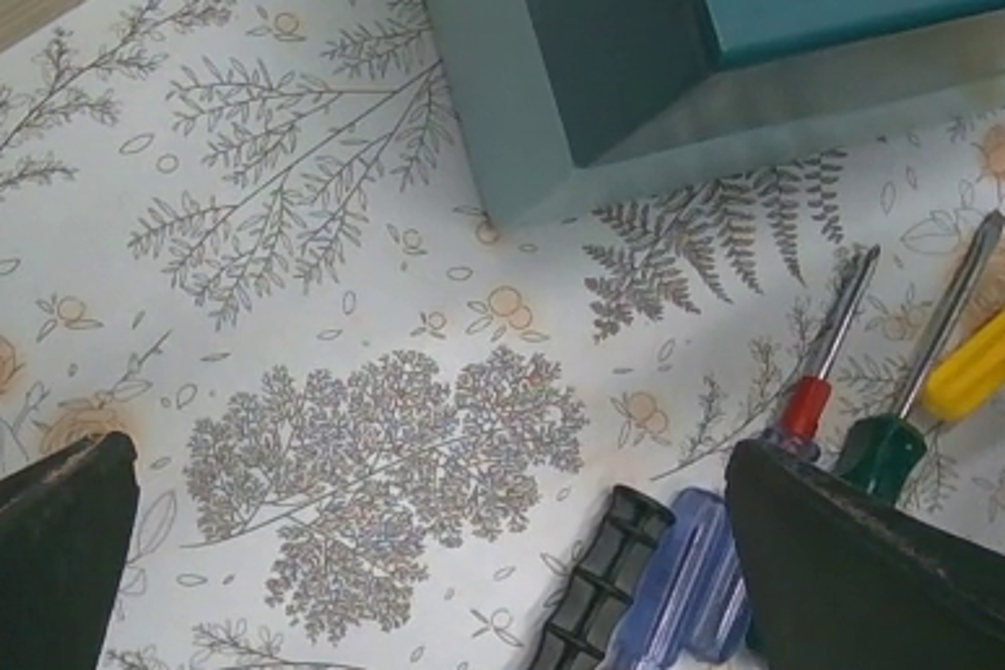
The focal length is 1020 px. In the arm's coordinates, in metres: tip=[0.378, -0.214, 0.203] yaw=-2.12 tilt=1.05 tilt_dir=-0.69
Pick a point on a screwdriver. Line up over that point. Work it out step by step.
Screwdriver: pixel (975, 370)
Spot straight below the gripper: (302, 481)
Offset right in the picture ≈ 0.235 m
Offset up in the picture ≈ 0.042 m
Picture right, in the arm's axes = (cos(yaw), sin(yaw)) = (cos(-2.12), sin(-2.12)) = (-0.522, -0.853)
Picture up, in the arm's axes = (-sin(yaw), cos(yaw)) = (0.853, -0.522)
Move = offset right × picture right + offset up × picture up = 0.235 × (-0.522, -0.853) + 0.042 × (0.853, -0.522) = (-0.087, -0.222) m
Target = tip + move = (0.378, -0.214) + (-0.087, -0.222) = (0.291, -0.436) m
Length of the move = √((-0.087)² + (-0.222)²) = 0.238 m
Already lined up (within 0.02 m)? 0.238 ≥ 0.02, so no
